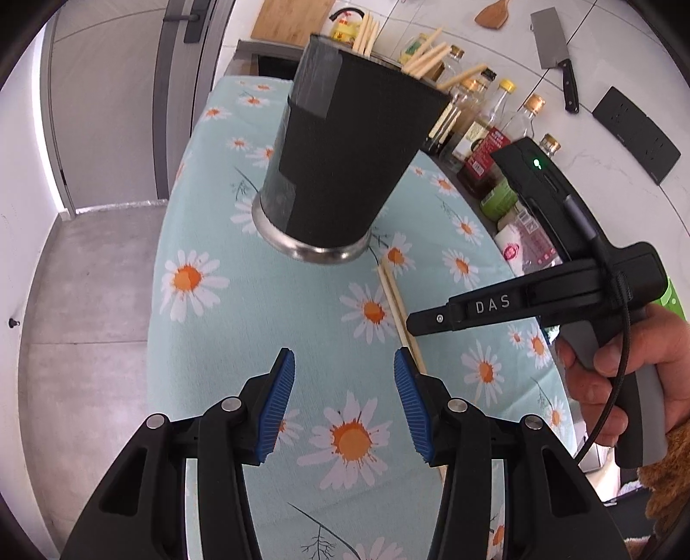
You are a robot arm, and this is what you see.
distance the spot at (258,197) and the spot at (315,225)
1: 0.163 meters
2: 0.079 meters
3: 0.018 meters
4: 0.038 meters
2
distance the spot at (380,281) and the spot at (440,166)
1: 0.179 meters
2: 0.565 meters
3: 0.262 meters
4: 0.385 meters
4
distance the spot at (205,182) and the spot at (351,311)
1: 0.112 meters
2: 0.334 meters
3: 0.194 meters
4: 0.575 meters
3
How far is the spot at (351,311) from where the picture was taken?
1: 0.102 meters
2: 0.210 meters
2
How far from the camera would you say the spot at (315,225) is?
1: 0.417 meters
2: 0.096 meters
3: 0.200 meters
3
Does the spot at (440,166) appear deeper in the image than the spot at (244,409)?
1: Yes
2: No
1
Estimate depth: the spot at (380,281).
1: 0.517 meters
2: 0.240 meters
2
